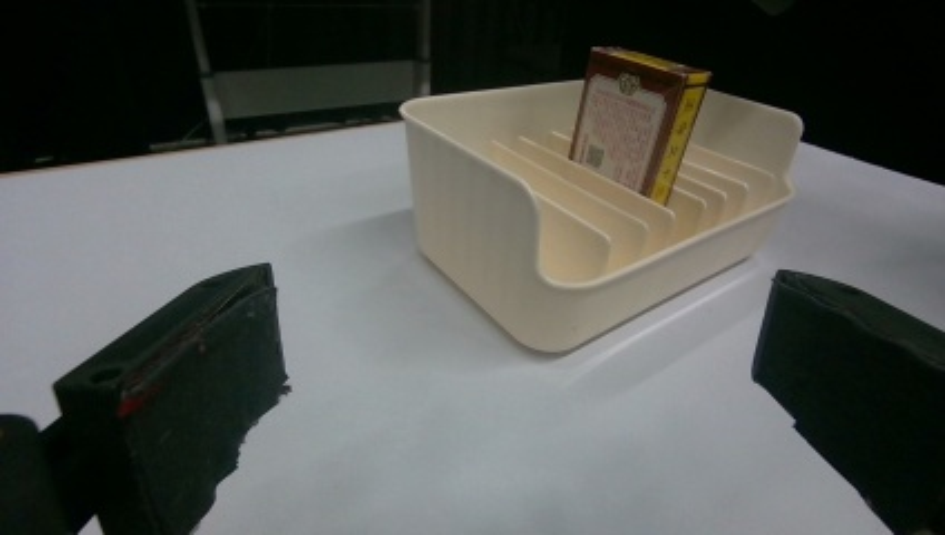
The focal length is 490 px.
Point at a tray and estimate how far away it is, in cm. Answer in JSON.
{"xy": [560, 250], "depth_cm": 24.4}
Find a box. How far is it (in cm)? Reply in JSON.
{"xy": [640, 99], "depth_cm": 26.0}
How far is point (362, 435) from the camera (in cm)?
20.2
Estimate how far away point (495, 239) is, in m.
0.227
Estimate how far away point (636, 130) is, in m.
0.267
